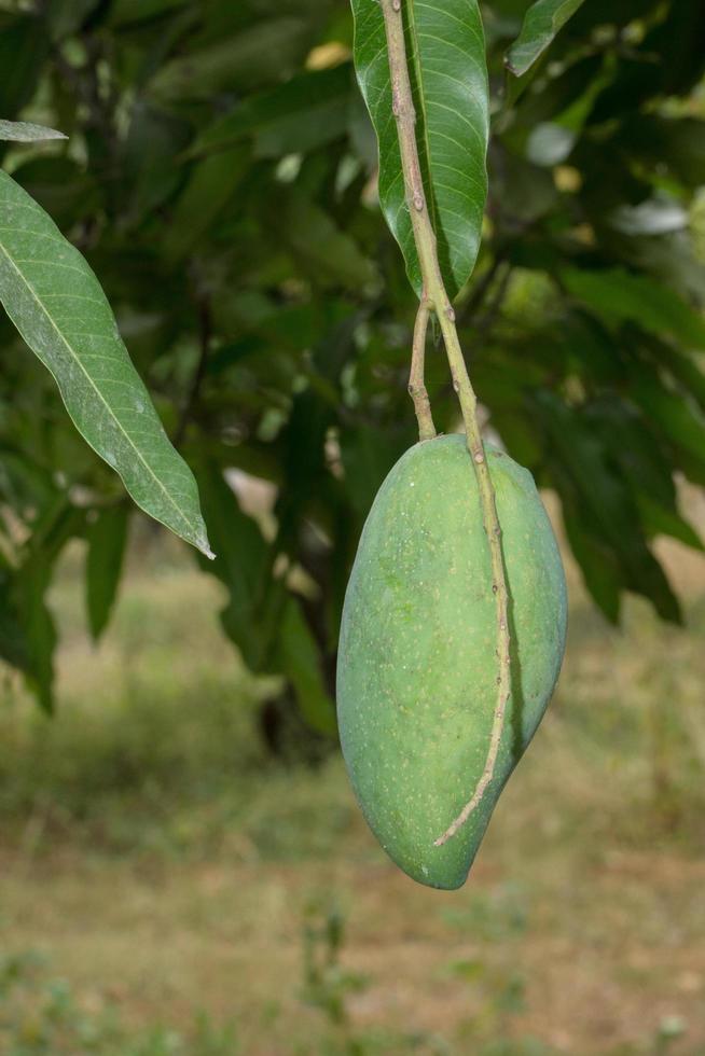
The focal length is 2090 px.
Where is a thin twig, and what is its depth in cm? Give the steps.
Location: (418, 376)
Edge pixels: (422, 301), (423, 439)
Span in pixels = √((423 - 422)² + (439 - 301)²) = 138 px
True span ≈ 4.2 cm
Distance = focal length × true span / span in pixels = 2090 × 4.2 / 138 = 63.6 cm
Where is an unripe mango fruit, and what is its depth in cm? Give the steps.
Location: (444, 652)
Edge pixels: (415, 878), (464, 439)
Span in pixels = √((464 - 415)² + (878 - 439)²) = 442 px
True span ≈ 13.7 cm
Distance = focal length × true span / span in pixels = 2090 × 13.7 / 442 = 64.8 cm
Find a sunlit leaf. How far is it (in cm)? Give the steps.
Location: (105, 565)
Edge pixels: (94, 640), (113, 506)
Span in pixels = √((113 - 94)² + (640 - 506)²) = 135 px
True span ≈ 7.8 cm
Distance = focal length × true span / span in pixels = 2090 × 7.8 / 135 = 120.8 cm
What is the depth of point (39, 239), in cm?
63.0
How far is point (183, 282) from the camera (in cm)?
112.0
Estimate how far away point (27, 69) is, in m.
1.08
